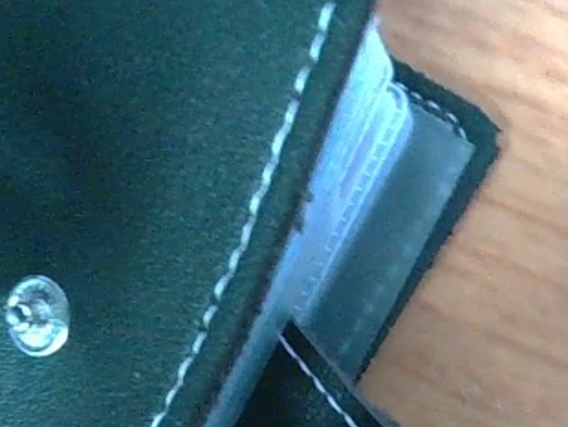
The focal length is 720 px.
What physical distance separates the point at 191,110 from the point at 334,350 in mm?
40

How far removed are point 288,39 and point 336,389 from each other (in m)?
0.04

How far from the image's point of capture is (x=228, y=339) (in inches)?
2.69

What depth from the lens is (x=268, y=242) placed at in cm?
6.7

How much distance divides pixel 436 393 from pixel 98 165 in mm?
52

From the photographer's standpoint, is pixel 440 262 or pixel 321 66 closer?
pixel 321 66

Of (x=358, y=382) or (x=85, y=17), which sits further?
(x=358, y=382)

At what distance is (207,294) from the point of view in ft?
0.22

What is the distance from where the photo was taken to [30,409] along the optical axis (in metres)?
0.08

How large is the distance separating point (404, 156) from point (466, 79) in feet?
0.04

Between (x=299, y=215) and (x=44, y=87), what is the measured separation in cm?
3.0

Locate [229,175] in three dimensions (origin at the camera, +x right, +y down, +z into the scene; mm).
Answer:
(-5, -3, 67)

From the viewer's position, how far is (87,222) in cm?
7.6

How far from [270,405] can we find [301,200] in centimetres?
3.1

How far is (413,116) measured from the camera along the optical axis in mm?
91

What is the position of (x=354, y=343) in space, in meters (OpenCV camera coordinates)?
(0.009, 0.017, 0.094)

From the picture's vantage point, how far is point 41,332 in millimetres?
78

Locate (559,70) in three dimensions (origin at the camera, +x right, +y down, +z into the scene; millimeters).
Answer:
(35, -18, 90)

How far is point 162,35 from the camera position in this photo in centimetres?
7.1

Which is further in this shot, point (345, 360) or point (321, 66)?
point (345, 360)

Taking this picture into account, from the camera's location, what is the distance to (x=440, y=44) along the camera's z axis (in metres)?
0.09
